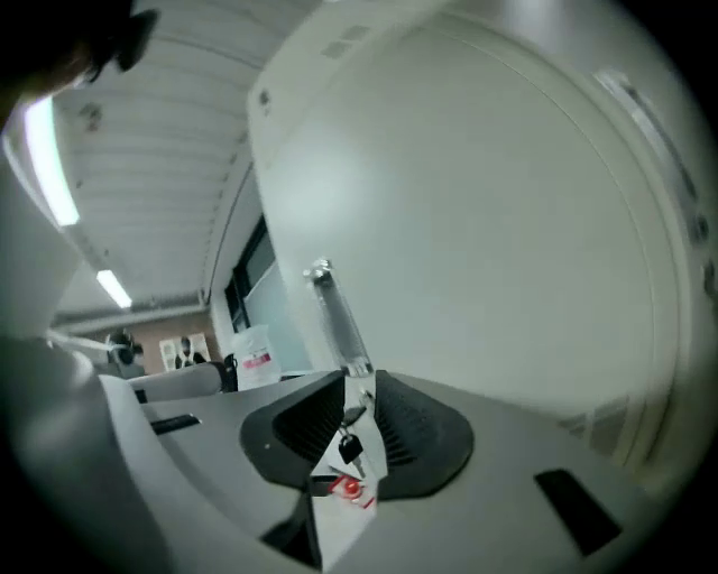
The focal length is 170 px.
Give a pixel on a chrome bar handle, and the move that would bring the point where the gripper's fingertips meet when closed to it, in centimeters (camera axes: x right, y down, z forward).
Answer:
(337, 320), offset (-1.2, -2.6, 3.4)

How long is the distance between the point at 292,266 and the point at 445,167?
0.16 metres

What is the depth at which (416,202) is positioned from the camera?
90mm

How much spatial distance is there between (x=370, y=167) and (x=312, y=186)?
0.06 metres

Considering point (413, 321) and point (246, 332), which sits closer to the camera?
point (413, 321)

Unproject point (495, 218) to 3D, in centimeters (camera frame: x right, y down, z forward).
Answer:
(6.7, -3.5, 6.7)

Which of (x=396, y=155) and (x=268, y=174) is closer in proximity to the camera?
(x=396, y=155)

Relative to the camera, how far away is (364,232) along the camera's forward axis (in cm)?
11.4

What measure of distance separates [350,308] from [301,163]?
0.15 meters

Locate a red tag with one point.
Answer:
(348, 485)

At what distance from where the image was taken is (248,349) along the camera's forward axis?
1002 mm

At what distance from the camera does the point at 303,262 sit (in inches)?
6.29

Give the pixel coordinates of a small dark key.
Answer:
[350, 448]

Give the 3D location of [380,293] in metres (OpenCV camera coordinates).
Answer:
(0.014, 0.003, 0.113)

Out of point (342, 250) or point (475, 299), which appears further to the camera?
point (342, 250)

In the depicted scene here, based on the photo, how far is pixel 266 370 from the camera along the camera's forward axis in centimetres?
104.5

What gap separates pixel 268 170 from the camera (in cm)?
18.9

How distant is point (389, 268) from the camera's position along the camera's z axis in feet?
0.35

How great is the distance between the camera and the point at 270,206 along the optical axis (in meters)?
0.19

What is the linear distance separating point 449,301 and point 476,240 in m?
0.04
